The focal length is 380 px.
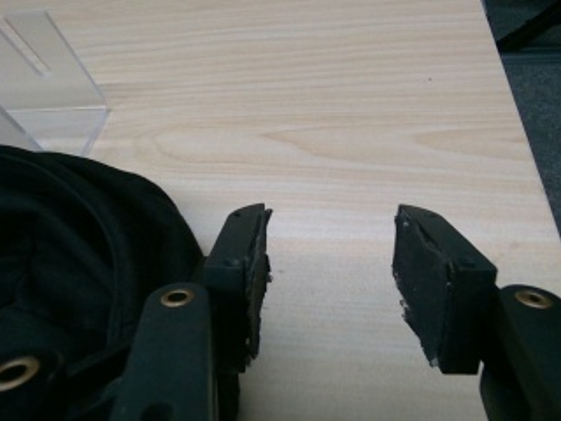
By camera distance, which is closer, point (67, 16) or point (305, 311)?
point (305, 311)

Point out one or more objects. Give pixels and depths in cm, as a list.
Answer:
- cap [41,253]: 16.3 cm

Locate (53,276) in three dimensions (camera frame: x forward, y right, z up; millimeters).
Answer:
(158, -92, -27)

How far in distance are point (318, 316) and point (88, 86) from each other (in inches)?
8.43

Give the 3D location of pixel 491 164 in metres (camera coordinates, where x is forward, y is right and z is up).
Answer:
(0.191, 0.109, 0.024)

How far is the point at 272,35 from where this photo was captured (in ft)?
0.934

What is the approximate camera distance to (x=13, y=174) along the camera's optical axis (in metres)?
0.172

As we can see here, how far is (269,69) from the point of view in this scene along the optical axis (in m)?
0.262

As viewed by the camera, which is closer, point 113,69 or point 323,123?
point 323,123

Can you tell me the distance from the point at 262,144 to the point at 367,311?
113mm

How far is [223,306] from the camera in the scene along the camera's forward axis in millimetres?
77

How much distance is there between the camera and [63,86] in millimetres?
259

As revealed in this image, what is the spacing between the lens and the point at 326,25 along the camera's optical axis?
285 millimetres

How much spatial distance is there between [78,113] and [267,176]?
152 mm

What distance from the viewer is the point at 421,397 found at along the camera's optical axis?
13.7cm

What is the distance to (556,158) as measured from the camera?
842mm

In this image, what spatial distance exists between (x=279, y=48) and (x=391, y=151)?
126 millimetres

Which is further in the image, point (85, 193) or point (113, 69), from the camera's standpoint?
point (113, 69)
